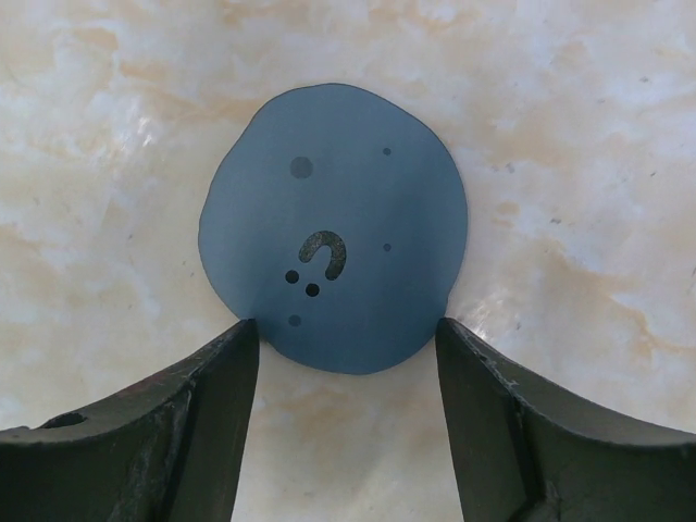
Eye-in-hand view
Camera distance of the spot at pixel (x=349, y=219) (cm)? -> About 15 centimeters.
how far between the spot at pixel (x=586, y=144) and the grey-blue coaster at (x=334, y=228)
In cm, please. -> About 8 centimeters.
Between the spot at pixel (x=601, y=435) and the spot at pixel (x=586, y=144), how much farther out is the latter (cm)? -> About 8 centimeters.
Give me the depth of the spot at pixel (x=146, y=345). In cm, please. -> About 15 centimeters.
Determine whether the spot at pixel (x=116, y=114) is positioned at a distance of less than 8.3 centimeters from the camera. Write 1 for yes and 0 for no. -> 0
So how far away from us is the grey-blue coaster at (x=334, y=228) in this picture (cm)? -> About 15 centimeters.
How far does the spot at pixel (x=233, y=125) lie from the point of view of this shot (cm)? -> About 15 centimeters.
